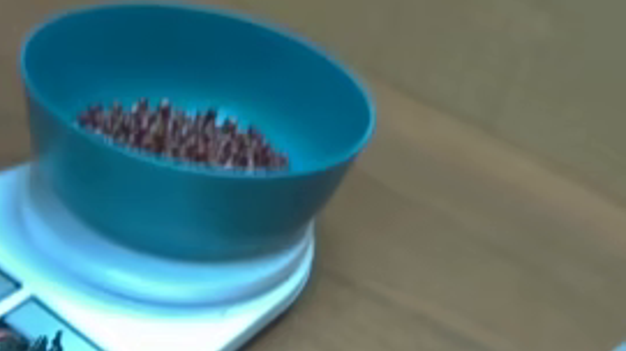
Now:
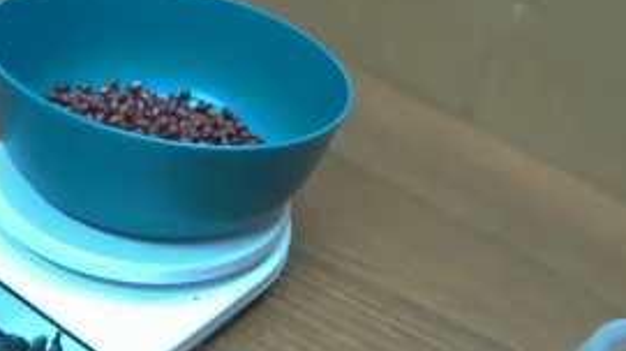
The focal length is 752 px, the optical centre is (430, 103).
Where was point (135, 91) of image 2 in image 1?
[164, 110]
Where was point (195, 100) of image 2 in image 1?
[221, 119]
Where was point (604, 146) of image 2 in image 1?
[622, 162]
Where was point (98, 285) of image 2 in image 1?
[129, 302]
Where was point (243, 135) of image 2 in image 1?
[268, 154]
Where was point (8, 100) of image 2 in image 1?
[43, 122]
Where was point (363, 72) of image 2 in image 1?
[385, 86]
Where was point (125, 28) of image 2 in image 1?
[155, 50]
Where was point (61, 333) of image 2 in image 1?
[94, 350]
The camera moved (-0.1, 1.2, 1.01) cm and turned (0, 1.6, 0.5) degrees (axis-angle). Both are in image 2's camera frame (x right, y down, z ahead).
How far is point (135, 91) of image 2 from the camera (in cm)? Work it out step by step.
Match in image 1: (164, 110)
Lens distortion: small
Without the rotation = (164, 110) rotated by (0, -1.6, -0.5) degrees = (140, 113)
Disparity in y = 113 - 91 = 22 px
Pixels from centre = 113 - 103 = 10 px
Depth = (focal length * move down - pixels from centre * move ahead) / disparity = (752 * 1.2 - 10 * 1.01) / 22 = (902.4 - 10.1) / 22 = 892.3 / 22 = 40.6 cm
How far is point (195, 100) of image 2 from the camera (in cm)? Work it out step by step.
Match in image 1: (221, 119)
Lens distortion: small
Without the rotation = (221, 119) rotated by (0, -1.6, -0.5) degrees = (198, 121)
Disparity in y = 121 - 100 = 21 px
Pixels from centre = 121 - 103 = 18 px
Depth = (focal length * move down - pixels from centre * move ahead) / disparity = (752 * 1.2 - 18 * 1.01) / 21 = (902.4 - 18.18) / 21 = 884.22 / 21 = 42.1 cm
